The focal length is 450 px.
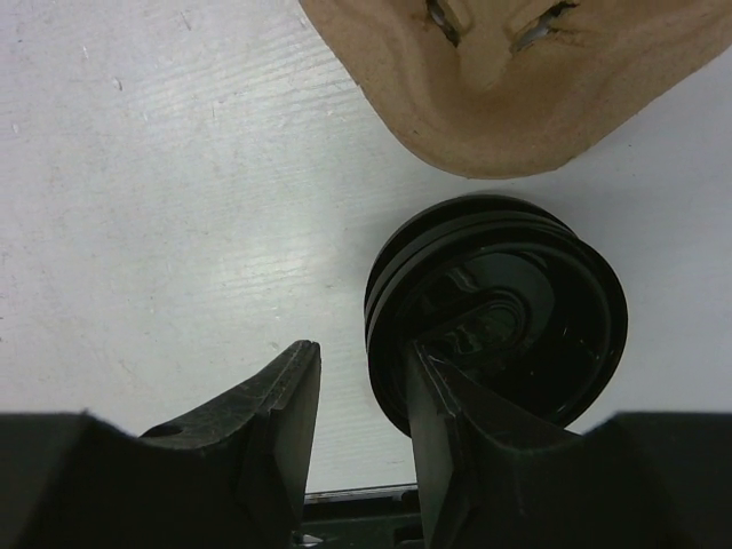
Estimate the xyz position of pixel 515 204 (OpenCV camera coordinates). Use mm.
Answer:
(55, -25, 163)

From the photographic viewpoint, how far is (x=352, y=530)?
0.840 ft

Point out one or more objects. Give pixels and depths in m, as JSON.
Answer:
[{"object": "black round lid", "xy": [503, 315], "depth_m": 0.166}]

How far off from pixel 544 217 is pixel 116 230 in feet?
0.604

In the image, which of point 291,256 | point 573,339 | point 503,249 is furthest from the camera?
point 291,256

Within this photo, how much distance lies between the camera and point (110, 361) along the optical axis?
0.232m

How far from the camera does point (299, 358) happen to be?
0.386 ft

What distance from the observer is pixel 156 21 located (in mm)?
174

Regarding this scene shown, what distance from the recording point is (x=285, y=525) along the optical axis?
0.091m

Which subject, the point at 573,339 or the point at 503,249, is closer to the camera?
the point at 503,249

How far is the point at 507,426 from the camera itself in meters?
0.075

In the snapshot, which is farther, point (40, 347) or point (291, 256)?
point (40, 347)

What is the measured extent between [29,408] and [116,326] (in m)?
0.085

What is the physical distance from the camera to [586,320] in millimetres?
157

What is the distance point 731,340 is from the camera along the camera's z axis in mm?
193

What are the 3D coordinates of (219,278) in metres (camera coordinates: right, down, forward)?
(-0.067, 0.003, 0.209)

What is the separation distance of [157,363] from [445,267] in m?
0.165

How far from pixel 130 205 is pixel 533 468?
20.4cm
